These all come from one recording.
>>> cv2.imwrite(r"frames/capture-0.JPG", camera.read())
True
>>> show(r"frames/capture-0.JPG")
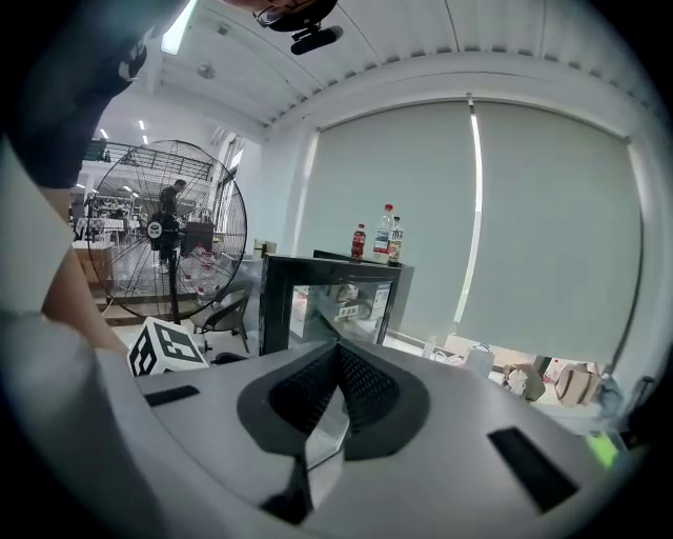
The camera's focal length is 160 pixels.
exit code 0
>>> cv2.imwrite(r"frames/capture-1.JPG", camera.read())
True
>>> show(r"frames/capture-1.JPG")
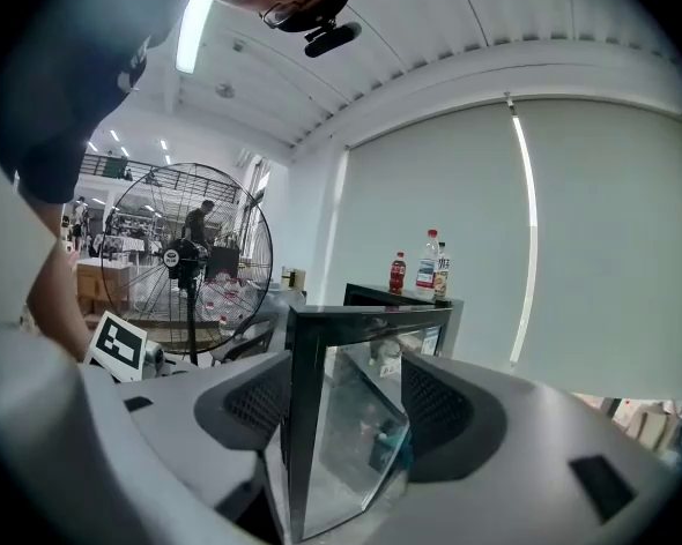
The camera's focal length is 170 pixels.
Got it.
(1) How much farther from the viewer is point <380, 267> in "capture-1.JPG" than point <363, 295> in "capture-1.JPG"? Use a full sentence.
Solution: The depth gap between point <363, 295> in "capture-1.JPG" and the farther point <380, 267> in "capture-1.JPG" is 0.85 m.
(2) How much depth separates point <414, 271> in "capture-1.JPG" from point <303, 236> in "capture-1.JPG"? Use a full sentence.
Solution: Relative to point <414, 271> in "capture-1.JPG", point <303, 236> in "capture-1.JPG" is further back by 0.78 m.
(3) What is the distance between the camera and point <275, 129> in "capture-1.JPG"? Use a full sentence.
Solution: The camera sees point <275, 129> in "capture-1.JPG" at a depth of 2.03 m.
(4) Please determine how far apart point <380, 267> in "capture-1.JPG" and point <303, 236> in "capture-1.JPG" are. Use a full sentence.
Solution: The distance of point <380, 267> in "capture-1.JPG" from point <303, 236> in "capture-1.JPG" is about 1.04 m.
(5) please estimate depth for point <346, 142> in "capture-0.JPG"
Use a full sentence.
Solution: From the lens, point <346, 142> in "capture-0.JPG" is about 1.51 m away.
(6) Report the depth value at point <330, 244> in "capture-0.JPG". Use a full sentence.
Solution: The camera is separated from point <330, 244> in "capture-0.JPG" by 1.63 m.
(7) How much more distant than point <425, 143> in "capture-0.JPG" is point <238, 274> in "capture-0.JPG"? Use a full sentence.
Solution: The depth gap between point <425, 143> in "capture-0.JPG" and the farther point <238, 274> in "capture-0.JPG" is 0.37 m.
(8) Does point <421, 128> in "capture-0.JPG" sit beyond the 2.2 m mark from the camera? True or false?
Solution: False.
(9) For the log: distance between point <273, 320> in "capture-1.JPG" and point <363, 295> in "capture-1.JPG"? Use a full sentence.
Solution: Point <273, 320> in "capture-1.JPG" and point <363, 295> in "capture-1.JPG" sit about 0.98 m from each other.
